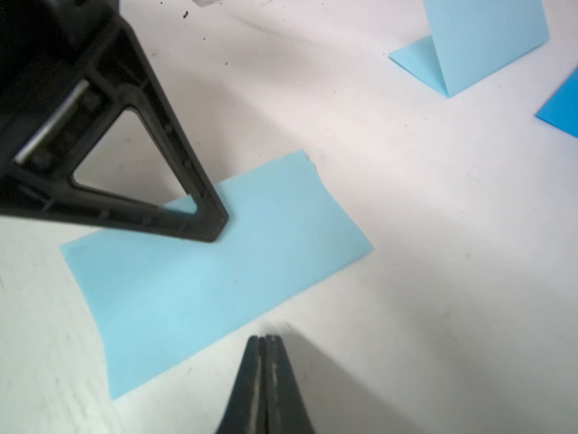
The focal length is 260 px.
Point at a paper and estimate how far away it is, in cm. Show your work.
Location: (169, 293)
Edge pixels: (94, 318), (326, 190)
Size in the image = √((326 − 94)² + (318 − 190)²) = 265 px
True size ≈ 12.2 cm
Distance = focal length × true size ÷ size in the image = 260 × 12.2 ÷ 265 = 12.0 cm
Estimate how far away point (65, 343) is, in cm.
10.5
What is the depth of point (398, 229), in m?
0.125
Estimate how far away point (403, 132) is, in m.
0.159
